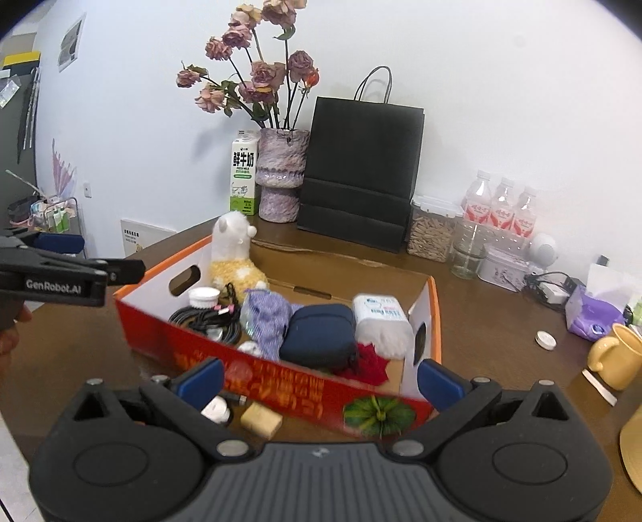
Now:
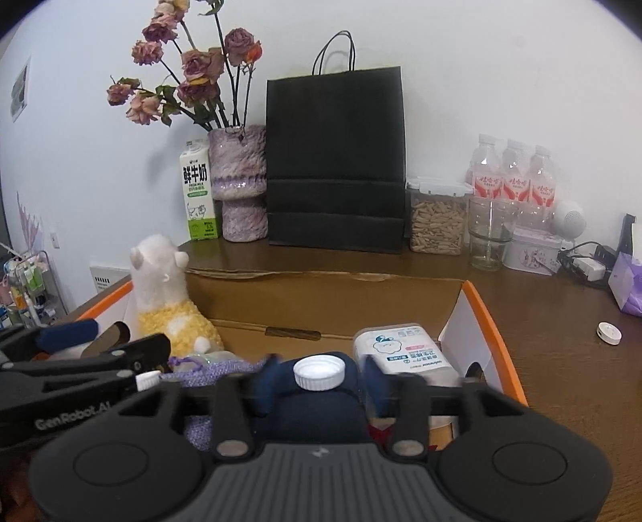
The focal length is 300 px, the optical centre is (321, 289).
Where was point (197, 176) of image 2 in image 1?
[244, 161]
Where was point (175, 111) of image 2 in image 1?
[236, 105]
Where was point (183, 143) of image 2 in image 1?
[235, 130]
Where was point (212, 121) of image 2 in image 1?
[266, 120]
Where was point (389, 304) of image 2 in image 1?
[379, 283]
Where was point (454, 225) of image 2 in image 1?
[443, 238]
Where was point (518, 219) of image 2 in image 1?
[496, 242]
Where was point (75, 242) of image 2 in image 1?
[110, 195]
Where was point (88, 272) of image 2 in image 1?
[118, 224]
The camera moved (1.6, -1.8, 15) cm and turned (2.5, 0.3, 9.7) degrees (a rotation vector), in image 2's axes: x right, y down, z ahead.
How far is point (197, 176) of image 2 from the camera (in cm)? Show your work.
Match in image 1: (244, 161)
Lens distortion: too large to triangulate
Estimated depth ≈ 58.4 cm
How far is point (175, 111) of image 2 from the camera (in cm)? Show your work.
Match in image 1: (236, 105)
Lens distortion: too large to triangulate
Estimated depth ≈ 47.2 cm
